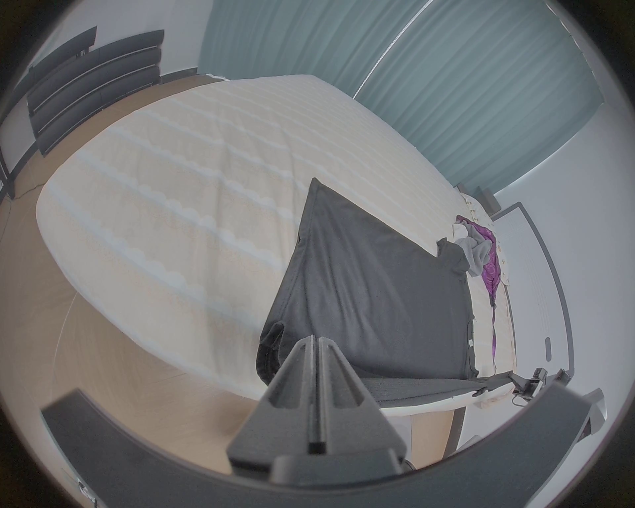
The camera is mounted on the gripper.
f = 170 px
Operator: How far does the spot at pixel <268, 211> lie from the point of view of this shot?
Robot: 241 mm.
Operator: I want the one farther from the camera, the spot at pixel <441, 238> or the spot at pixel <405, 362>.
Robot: The spot at pixel <441, 238>.
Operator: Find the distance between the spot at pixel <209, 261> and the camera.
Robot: 176 mm.
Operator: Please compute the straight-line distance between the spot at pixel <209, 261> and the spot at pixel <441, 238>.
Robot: 589 mm.
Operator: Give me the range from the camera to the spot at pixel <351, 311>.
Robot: 232 mm.
